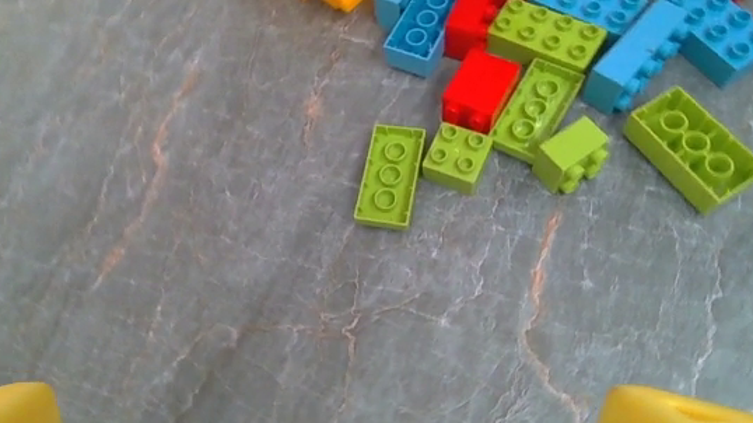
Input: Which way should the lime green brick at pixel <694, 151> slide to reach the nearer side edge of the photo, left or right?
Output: right
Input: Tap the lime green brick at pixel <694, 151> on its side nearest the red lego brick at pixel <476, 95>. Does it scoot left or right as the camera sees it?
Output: right
